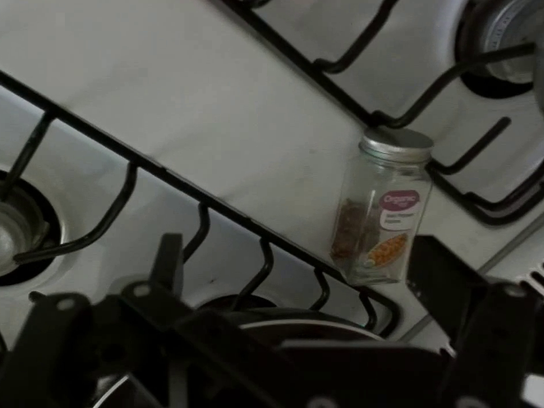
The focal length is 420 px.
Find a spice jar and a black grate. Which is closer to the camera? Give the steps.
Spice jar: at (386, 185), depth ≈ 26.0 cm
Black grate: at (517, 201), depth ≈ 34.4 cm
Comparison: 26.0 < 34.4
Closer to the camera: spice jar
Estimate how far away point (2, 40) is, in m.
0.230
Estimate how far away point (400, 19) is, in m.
0.277
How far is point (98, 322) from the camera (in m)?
0.110
